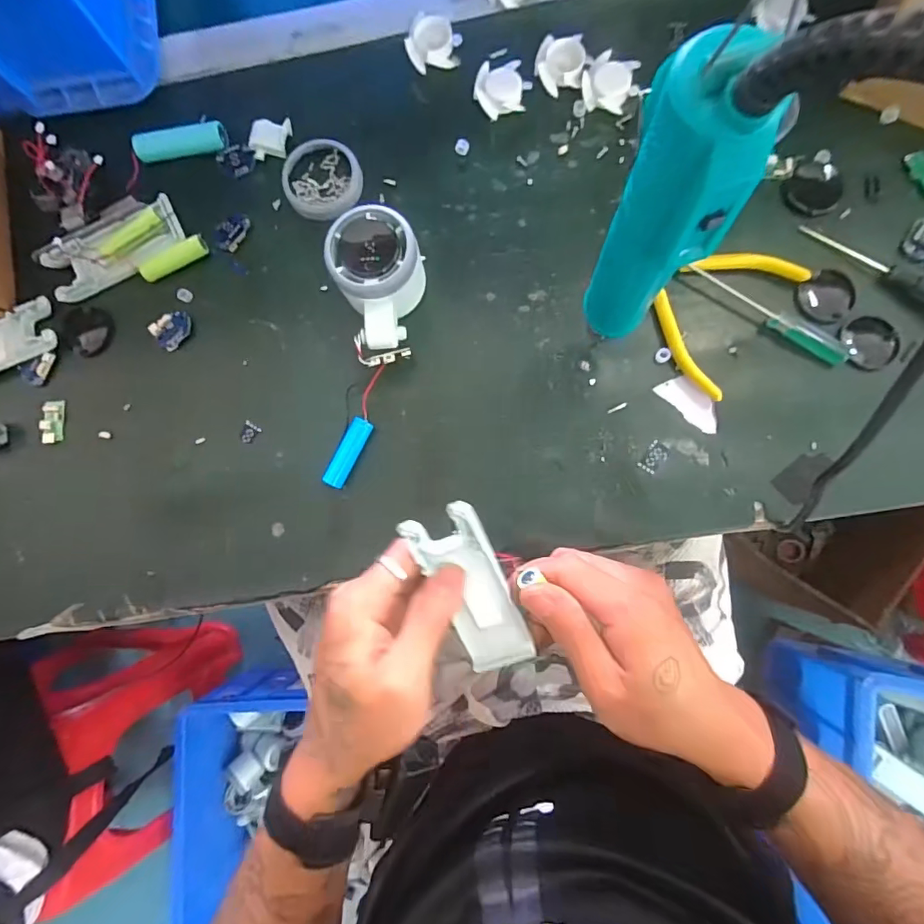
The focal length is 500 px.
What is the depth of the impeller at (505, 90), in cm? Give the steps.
Edges: (489, 61), (489, 118)
True size: about 4.3 cm
Size in the image = 118 - 61 = 57 px
Distance from the camera = focal length * true size / size in the image = 500 * 4.3 / 57 = 37.7 cm
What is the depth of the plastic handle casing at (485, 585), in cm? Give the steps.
Edges: (447, 505), (525, 661)
True size: about 9.9 cm
Size in the image = sqrt((525 - 447)^2 + (661 - 505)^2) = 174 px
Distance from the camera = focal length * true size / size in the image = 500 * 9.9 / 174 = 28.4 cm
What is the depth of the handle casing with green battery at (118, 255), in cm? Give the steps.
Edges: (53, 292), (177, 217)
True size: about 10.8 cm
Size in the image = sqrt((177 - 53)^2 + (292 - 217)^2) = 145 px
Distance from the camera = focal length * true size / size in the image = 500 * 10.8 / 145 = 37.2 cm
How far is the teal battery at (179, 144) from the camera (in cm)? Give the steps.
Edges: (132, 149), (227, 134)
True size: about 7.2 cm
Size in the image = sqrt((227 - 132)^2 + (149 - 134)^2) = 96 px
Distance from the camera = focal length * true size / size in the image = 500 * 7.2 / 96 = 37.5 cm
